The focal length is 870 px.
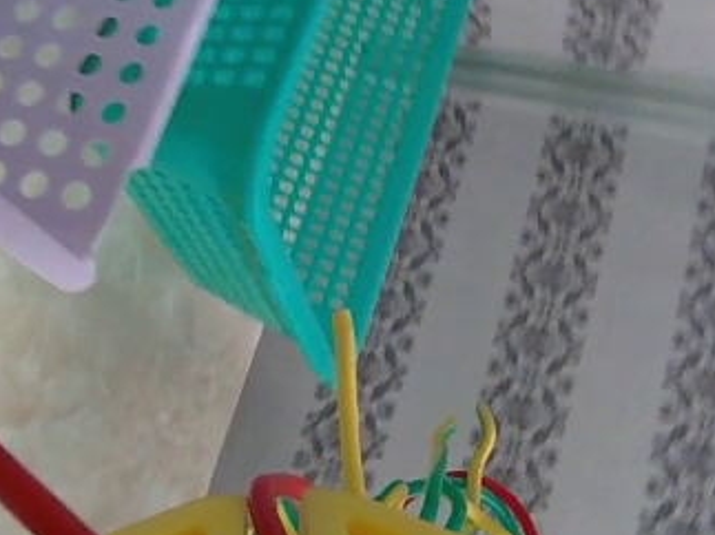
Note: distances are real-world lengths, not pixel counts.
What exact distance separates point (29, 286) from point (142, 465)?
0.647 feet

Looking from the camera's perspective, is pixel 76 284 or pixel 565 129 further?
pixel 565 129

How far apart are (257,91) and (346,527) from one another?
0.24 meters

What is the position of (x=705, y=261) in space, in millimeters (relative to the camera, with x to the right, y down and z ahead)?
(285, -6, 751)

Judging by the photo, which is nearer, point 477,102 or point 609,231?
point 609,231

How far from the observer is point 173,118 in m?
0.33

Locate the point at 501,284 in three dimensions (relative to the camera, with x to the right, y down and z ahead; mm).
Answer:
(121, 13, 766)

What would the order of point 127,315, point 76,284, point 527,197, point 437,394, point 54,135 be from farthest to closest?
point 527,197 > point 437,394 > point 127,315 > point 54,135 > point 76,284

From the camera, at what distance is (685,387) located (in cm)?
71.7

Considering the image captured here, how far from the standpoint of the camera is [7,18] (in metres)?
0.28

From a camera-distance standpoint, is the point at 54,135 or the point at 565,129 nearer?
the point at 54,135

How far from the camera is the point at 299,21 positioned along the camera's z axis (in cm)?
31.5

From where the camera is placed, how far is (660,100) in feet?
2.58

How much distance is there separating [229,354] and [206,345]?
0.05 m

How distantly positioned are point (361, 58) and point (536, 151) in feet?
0.88

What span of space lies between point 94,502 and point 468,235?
42.6cm

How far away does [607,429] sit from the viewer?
713 millimetres

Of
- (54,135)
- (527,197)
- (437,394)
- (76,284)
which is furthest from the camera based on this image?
(527,197)

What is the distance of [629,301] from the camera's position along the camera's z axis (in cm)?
74.7

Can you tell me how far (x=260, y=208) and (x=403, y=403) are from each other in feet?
1.51

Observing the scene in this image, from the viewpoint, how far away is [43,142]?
0.859 ft

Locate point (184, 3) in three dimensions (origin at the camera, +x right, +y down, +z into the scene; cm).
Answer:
(-5.6, -8.6, 27.4)

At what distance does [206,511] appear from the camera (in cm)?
8.5
